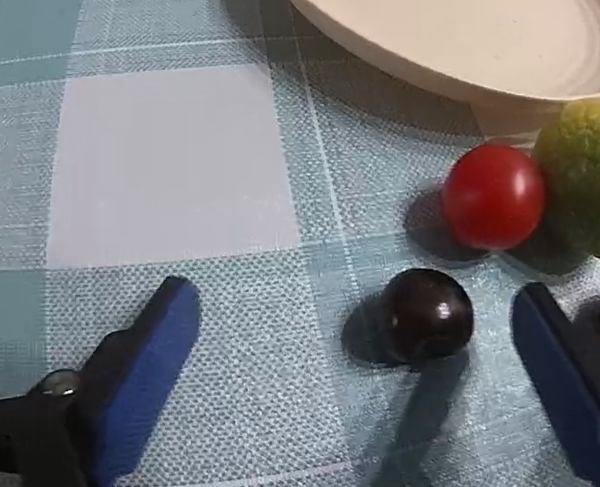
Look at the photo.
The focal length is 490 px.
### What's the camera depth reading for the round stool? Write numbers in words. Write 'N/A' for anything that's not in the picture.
N/A

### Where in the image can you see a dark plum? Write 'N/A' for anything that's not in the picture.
(x=425, y=316)

